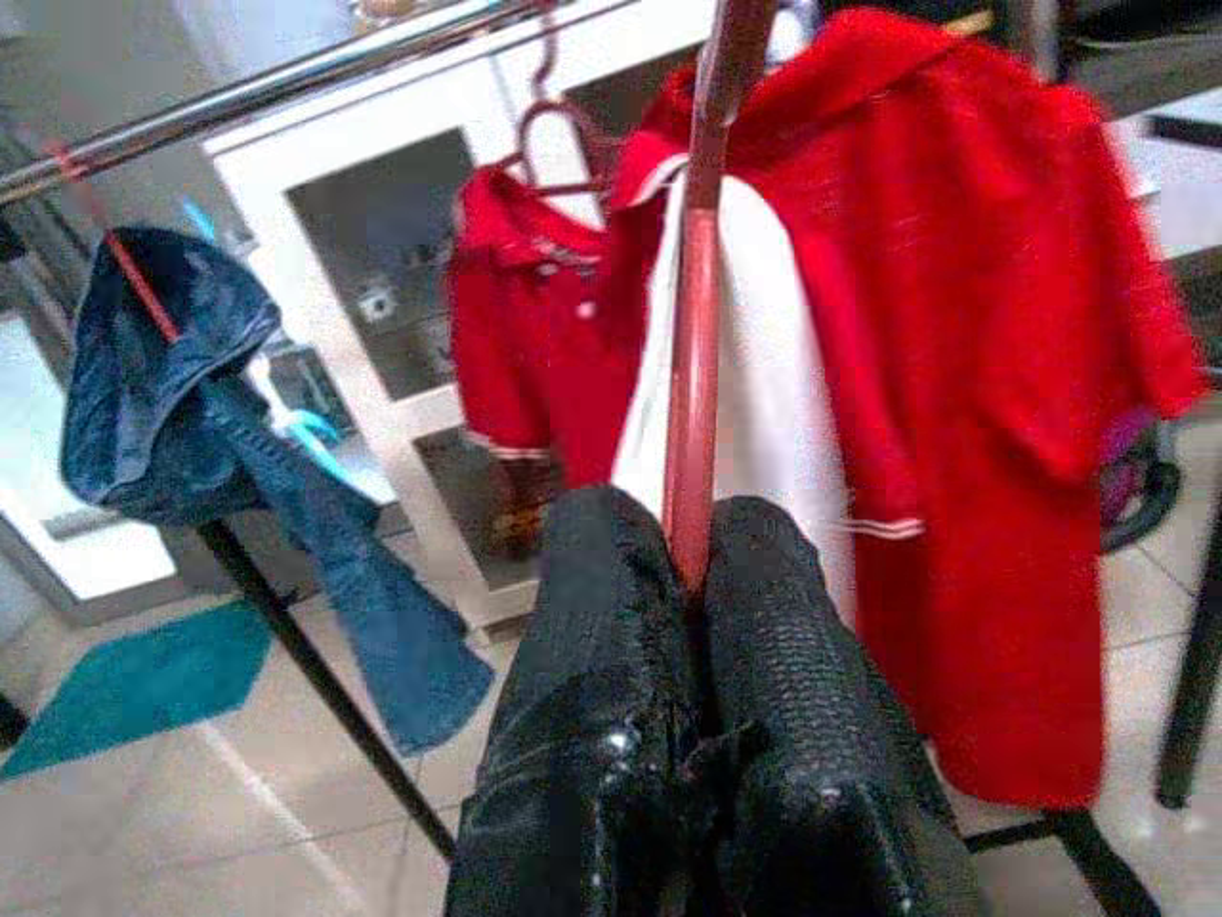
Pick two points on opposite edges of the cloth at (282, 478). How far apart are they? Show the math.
Real size ~ 35.2 cm
Opposite edges: (78, 317), (461, 620)
Size in the image = sqrt((461 - 78)**2 + (620 - 317)**2) = 488 px
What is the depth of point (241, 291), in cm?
56.8
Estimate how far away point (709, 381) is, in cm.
9.8
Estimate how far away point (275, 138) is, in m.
0.890
